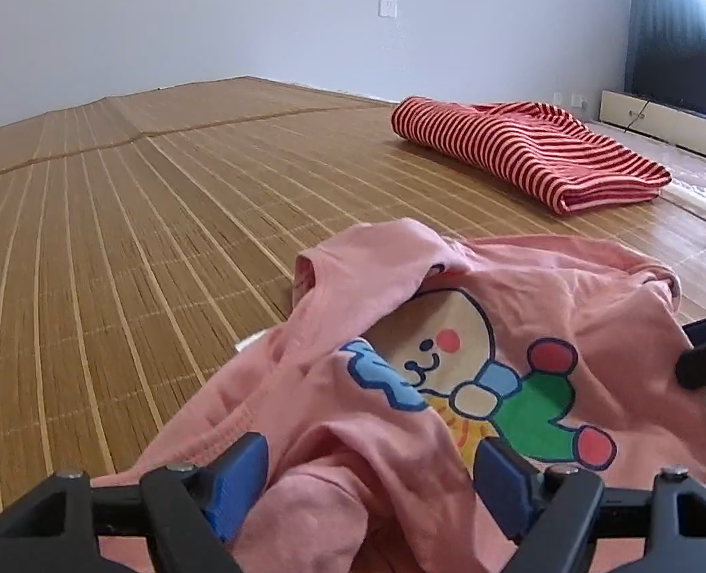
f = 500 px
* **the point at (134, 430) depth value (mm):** 216
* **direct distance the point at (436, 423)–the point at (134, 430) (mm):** 144
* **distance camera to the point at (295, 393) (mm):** 183
